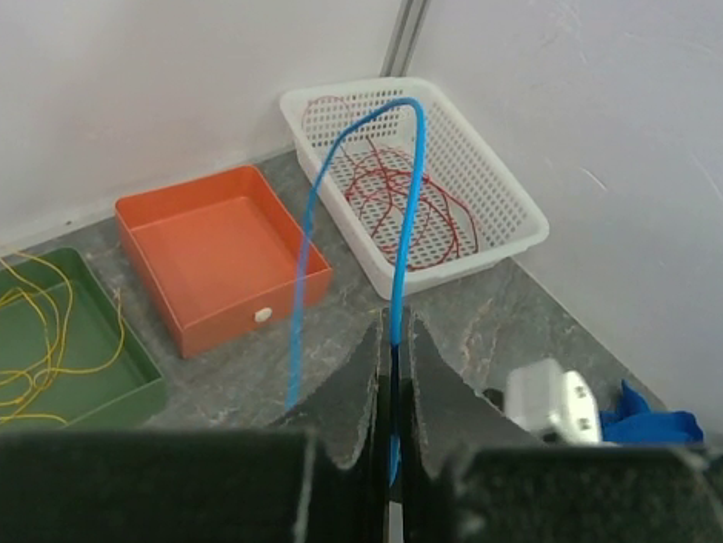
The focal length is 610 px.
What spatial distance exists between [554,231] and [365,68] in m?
0.383

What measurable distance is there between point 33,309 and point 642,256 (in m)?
0.728

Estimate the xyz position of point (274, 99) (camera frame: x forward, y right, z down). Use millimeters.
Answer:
(850, -121, -243)

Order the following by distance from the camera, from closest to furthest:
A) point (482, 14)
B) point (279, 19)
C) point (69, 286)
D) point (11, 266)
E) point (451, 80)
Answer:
1. point (11, 266)
2. point (69, 286)
3. point (279, 19)
4. point (482, 14)
5. point (451, 80)

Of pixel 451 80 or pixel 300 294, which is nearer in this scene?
pixel 300 294

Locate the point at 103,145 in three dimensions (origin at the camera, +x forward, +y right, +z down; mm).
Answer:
(720, -301, -149)

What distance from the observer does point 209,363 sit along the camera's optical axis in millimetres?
680

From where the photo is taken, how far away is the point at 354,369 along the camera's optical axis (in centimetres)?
10.2

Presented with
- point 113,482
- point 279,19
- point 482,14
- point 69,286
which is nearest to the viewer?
point 113,482

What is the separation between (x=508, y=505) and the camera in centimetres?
3.1

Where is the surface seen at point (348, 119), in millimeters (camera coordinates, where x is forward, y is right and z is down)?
(909, -19, -231)

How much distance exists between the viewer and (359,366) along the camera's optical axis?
0.339 feet

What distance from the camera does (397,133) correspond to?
0.968 m

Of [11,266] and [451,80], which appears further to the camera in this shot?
[451,80]

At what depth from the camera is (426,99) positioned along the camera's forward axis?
927 millimetres

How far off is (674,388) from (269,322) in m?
0.559

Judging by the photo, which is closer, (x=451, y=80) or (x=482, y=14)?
(x=482, y=14)

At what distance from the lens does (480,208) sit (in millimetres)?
876

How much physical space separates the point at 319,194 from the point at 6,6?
428mm

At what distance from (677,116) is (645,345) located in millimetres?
325

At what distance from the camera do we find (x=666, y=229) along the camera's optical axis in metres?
0.726

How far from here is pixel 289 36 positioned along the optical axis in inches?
30.63

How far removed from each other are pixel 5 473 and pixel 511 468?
0.027 meters
